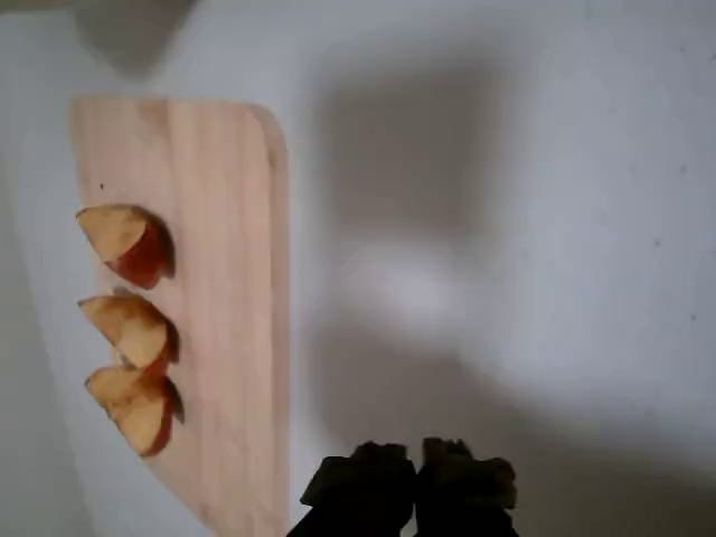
- Verify: pixel (54, 490) has smaller depth from the camera than pixel (562, 508).
(A) No
(B) Yes
- A
- what depth is pixel (454, 24) at
(A) 0.043 meters
(B) 0.354 meters
(C) 0.087 meters
(D) 0.176 meters
- C
- Estimate the distance between the camera and pixel (649, 170).
(A) 0.110 meters
(B) 0.074 meters
- B
- How far is pixel (220, 323) located from pixel (54, 490)?
(A) 0.502 meters
(B) 1.050 meters
- A
- i need the depth for pixel (205, 404)
(A) 0.047 meters
(B) 0.096 meters
(C) 0.198 meters
- C
- Which is nearer in depth, pixel (63, 430) or pixel (220, 323)?
(A) pixel (63, 430)
(B) pixel (220, 323)
- B
- Pixel (454, 24) and pixel (562, 508): distance?
(A) 0.259 meters
(B) 0.123 meters
- B
